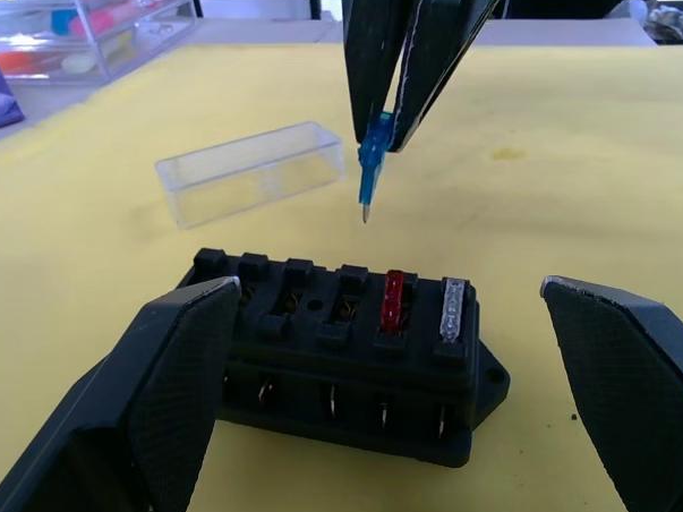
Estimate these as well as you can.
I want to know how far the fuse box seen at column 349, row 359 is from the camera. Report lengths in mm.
114
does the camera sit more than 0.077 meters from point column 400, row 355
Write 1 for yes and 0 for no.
1
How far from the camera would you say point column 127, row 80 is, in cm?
40.5
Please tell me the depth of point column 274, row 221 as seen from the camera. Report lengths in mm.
213
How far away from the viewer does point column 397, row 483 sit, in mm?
115
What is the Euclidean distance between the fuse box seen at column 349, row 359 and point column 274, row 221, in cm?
11.4
